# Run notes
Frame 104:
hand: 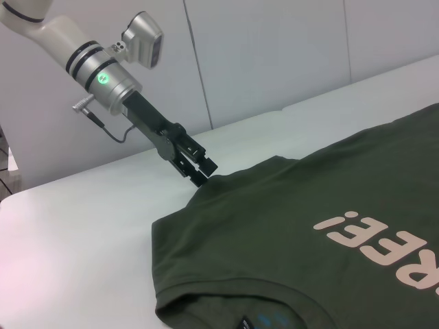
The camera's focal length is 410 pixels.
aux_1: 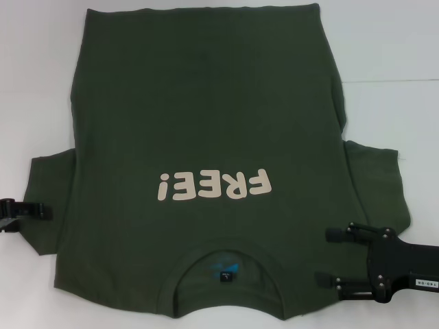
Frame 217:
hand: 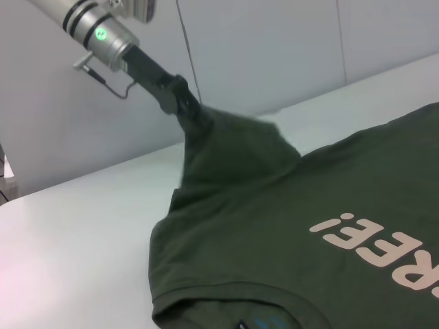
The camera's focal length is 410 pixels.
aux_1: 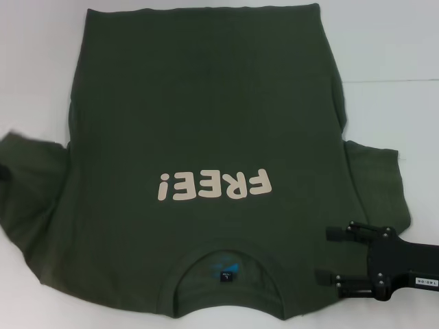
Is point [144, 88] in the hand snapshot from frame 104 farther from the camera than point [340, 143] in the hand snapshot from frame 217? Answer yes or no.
Yes.
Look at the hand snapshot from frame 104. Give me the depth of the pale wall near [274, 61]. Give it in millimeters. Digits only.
949
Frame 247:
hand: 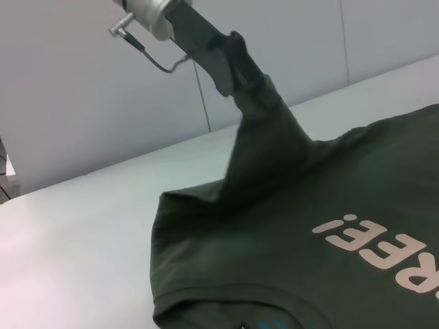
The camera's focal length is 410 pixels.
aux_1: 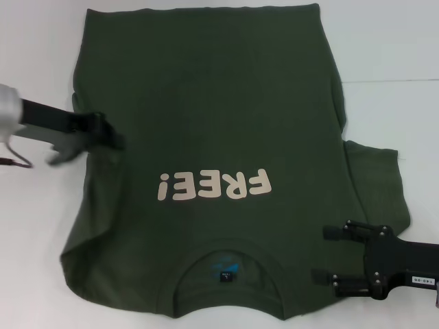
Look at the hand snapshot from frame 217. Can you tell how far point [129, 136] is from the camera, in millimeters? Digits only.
866
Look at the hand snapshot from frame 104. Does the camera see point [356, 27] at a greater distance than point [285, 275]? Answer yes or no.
Yes.
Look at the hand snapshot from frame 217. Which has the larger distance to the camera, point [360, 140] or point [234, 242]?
point [360, 140]
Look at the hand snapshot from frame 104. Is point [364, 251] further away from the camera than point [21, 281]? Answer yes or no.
No.
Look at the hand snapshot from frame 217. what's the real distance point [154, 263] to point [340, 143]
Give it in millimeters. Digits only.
345
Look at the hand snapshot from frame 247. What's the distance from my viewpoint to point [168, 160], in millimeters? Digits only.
776
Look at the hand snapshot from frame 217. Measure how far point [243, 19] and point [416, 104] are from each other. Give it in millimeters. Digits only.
396
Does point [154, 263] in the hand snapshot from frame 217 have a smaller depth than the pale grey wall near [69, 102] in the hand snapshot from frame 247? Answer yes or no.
Yes.
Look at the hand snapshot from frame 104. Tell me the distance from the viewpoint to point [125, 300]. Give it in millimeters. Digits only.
391
